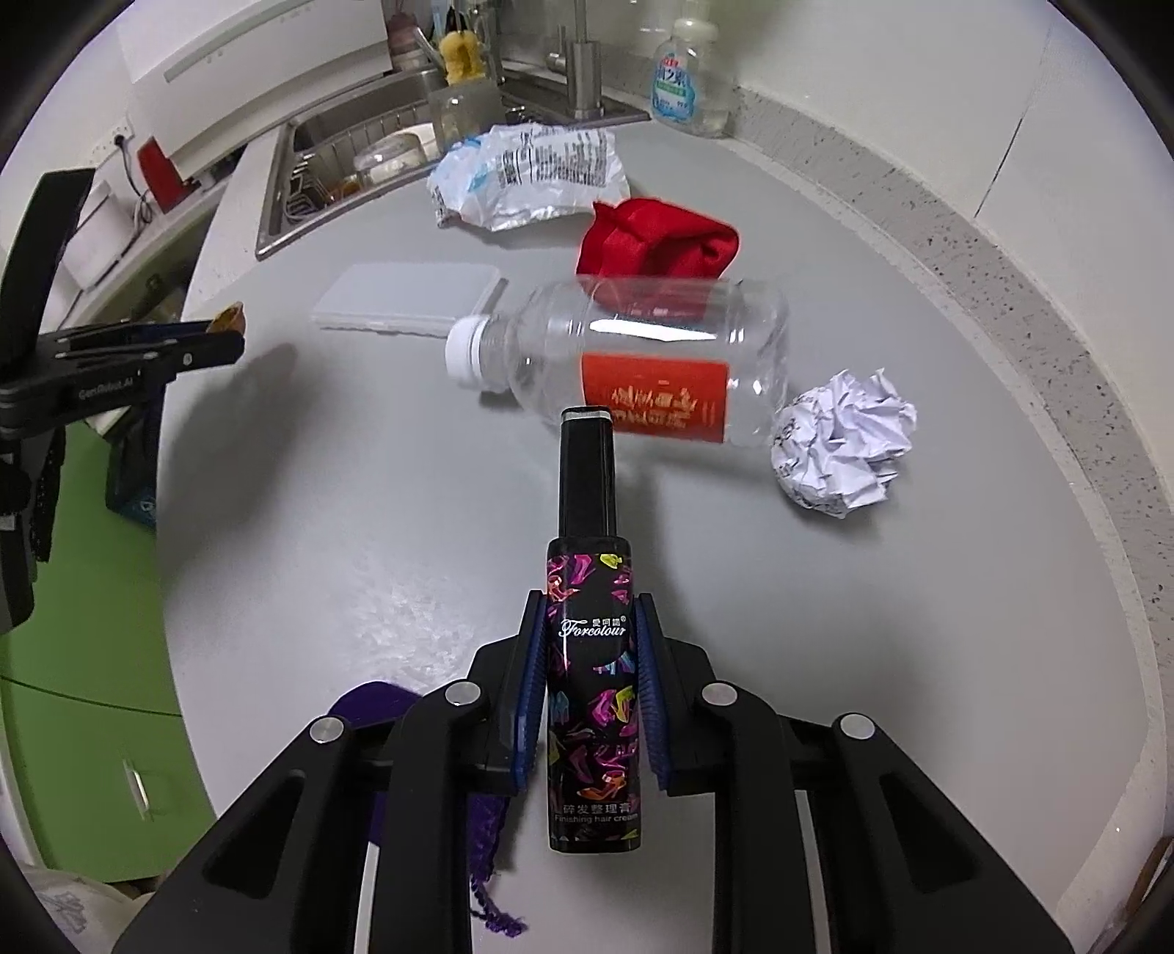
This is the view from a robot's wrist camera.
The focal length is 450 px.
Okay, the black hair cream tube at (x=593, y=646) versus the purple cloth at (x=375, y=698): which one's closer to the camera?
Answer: The black hair cream tube
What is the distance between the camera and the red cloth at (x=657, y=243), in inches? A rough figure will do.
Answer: 6 in
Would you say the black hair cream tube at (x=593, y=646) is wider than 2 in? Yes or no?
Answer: No
